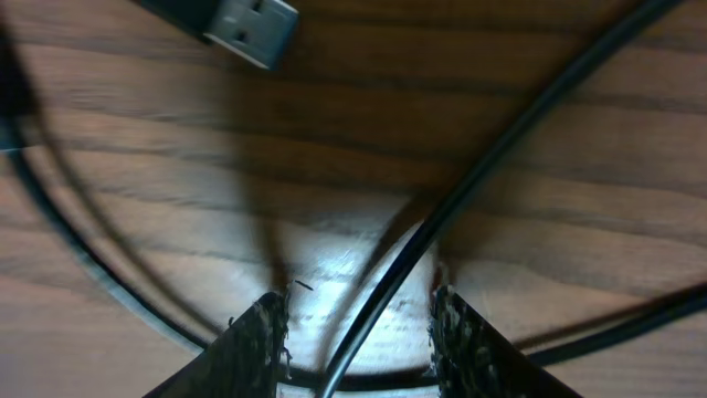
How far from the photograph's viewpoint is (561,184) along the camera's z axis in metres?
0.086

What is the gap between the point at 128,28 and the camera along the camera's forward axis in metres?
0.075

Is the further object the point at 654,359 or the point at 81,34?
the point at 654,359

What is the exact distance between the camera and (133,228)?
0.095 m

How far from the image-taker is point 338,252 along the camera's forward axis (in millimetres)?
96

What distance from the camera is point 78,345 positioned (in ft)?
0.372

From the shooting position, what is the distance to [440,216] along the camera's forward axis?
0.090 metres

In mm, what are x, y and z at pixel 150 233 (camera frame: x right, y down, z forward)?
(-53, 10, 95)

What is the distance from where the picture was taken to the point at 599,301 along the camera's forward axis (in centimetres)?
10.0

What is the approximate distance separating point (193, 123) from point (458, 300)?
75mm

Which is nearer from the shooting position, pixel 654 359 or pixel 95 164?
pixel 95 164

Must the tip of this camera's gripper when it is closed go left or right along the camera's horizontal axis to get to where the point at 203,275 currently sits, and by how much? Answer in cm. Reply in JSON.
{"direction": "left", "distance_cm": 4.1}

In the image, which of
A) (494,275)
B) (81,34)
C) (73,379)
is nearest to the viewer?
(81,34)

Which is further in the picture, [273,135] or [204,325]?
[204,325]

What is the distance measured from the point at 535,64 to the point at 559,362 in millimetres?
88

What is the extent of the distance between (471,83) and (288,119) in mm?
41

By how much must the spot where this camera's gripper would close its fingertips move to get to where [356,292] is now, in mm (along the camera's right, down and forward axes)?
(2, -8, 6)

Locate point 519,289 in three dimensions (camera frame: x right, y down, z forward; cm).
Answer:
(4.7, 2.5, 9.9)

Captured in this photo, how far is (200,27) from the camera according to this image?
0.240 feet

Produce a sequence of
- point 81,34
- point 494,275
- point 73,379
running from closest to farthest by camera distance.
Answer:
point 81,34 < point 494,275 < point 73,379

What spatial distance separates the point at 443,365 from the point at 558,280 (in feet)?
0.131

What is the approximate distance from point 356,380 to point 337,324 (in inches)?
0.95

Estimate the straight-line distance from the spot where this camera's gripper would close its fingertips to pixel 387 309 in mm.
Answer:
14

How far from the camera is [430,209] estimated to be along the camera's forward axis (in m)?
0.090

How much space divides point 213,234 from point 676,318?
0.131 m

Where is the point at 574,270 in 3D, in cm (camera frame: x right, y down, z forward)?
(6.1, 2.0, 9.6)

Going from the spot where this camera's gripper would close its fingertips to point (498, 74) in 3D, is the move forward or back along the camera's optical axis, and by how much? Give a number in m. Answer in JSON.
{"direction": "back", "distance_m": 0.018}
